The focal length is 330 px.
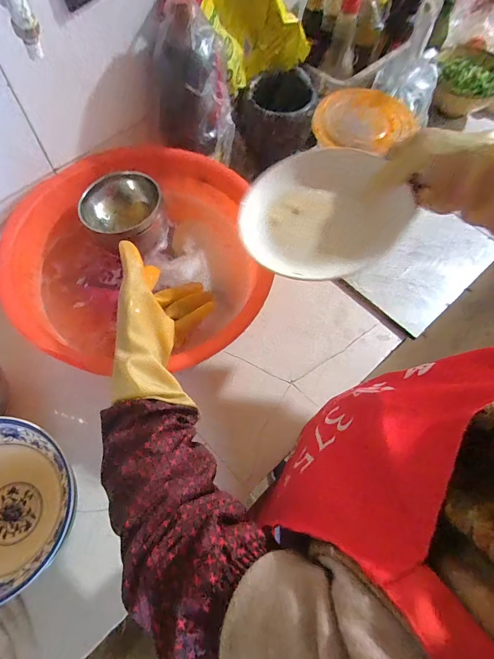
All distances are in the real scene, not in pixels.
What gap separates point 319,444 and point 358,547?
0.12m

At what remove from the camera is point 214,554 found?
0.21m

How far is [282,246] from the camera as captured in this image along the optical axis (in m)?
0.45

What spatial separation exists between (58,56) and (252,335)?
484 millimetres

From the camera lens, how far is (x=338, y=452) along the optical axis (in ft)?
0.89

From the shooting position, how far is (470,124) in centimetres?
85.2

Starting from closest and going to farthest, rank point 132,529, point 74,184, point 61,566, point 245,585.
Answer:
point 245,585
point 132,529
point 61,566
point 74,184

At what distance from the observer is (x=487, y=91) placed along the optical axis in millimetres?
804

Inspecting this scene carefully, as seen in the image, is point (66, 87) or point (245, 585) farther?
point (66, 87)

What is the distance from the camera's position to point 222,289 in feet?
1.88

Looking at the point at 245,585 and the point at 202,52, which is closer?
the point at 245,585

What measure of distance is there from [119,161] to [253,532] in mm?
605

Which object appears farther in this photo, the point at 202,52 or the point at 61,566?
the point at 202,52

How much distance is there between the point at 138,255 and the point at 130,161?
0.879 feet

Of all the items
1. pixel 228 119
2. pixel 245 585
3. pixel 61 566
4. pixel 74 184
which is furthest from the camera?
pixel 228 119

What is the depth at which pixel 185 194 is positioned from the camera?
63.5 centimetres

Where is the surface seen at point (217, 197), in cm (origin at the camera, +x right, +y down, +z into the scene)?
(-5.5, -22.4, 62.1)

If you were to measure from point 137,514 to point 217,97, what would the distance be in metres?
0.62

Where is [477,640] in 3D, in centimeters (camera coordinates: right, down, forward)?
(9.0, 12.3, 12.3)

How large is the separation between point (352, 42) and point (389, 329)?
499mm

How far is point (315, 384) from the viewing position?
23.14 inches

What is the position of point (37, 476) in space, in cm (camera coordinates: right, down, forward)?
(-29.5, 20.8, 42.3)

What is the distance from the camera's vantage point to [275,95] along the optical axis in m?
0.70
